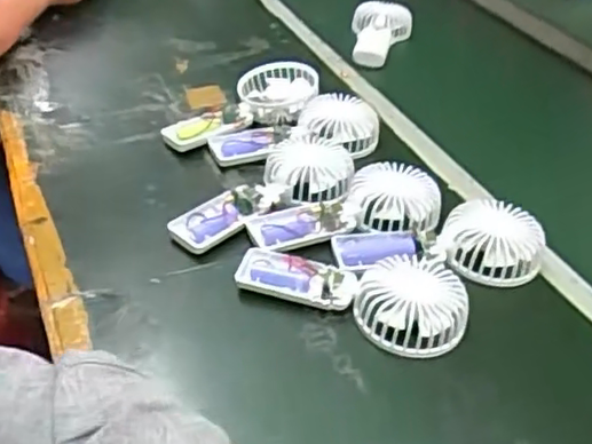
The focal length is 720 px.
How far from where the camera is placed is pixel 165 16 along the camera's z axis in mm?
990

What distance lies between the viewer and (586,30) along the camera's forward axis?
4.416 ft

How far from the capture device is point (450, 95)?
3.628 feet

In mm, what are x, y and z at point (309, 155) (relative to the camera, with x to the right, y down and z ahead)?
(14, -68, 724)

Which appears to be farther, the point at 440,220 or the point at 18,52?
the point at 18,52

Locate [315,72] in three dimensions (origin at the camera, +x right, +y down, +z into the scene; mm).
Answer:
(22, -166, 797)

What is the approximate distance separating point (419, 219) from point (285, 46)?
40.3 cm

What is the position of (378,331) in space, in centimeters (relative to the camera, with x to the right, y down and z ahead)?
(6.3, 8.4, 55.0)

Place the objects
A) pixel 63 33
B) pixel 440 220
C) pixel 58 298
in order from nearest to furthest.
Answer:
pixel 58 298 → pixel 440 220 → pixel 63 33

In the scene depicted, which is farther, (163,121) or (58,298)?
(163,121)

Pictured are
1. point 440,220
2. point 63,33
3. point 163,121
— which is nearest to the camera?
point 440,220

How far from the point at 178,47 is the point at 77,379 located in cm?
67.3

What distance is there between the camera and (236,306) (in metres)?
0.58

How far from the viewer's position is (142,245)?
63.5 centimetres

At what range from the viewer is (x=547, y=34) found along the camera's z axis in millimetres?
1285

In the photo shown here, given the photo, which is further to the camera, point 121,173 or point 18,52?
point 18,52

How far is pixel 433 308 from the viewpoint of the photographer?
1.815 feet

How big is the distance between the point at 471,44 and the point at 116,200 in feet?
2.08

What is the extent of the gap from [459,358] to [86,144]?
43.6 cm

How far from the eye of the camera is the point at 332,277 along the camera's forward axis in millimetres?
591

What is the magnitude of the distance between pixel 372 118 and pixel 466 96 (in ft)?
1.25

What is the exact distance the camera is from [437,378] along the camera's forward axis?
0.54 metres

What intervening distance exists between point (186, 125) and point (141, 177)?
0.08 meters
